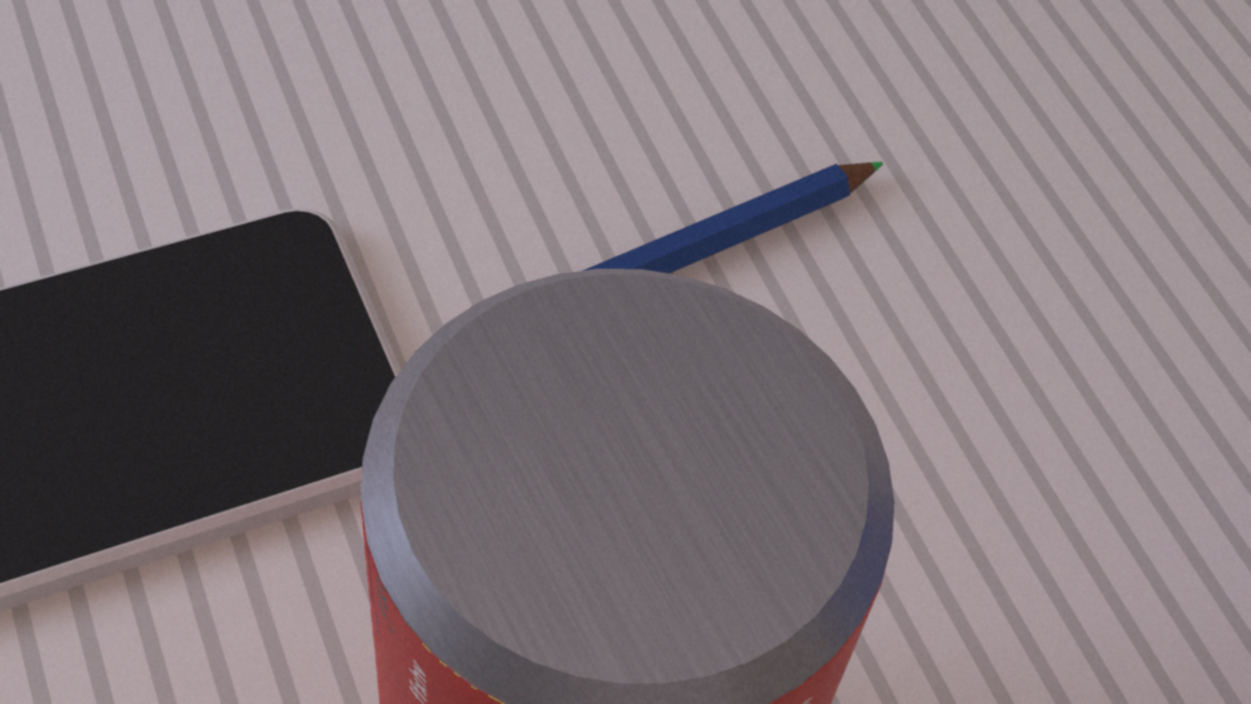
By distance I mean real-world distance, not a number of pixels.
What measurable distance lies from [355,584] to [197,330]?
2.51 inches

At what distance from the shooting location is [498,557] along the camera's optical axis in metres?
0.20

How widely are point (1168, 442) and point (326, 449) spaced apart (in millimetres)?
175

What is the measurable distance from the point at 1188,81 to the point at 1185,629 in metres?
0.15

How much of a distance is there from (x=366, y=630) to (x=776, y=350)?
137mm

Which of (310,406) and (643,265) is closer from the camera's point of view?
(310,406)

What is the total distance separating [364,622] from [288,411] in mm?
46

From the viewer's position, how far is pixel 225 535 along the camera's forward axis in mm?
336

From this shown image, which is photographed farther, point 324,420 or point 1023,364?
point 1023,364

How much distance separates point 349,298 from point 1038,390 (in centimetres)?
14.8

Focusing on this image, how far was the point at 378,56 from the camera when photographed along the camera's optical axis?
0.41 m

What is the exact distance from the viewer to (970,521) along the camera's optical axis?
0.35m

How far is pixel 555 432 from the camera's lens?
0.21 metres

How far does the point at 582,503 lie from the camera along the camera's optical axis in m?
0.21

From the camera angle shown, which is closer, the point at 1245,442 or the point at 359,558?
the point at 359,558

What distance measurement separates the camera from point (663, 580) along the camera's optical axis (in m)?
0.20

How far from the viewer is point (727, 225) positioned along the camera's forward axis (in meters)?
0.38

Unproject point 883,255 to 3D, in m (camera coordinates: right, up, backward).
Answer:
(0.058, 0.022, -0.392)

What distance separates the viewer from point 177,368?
0.35 m

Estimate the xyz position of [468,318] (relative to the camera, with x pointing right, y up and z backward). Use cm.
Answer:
(-2.0, 0.4, -22.5)

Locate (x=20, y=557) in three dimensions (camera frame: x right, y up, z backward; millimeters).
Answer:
(-112, -38, -324)
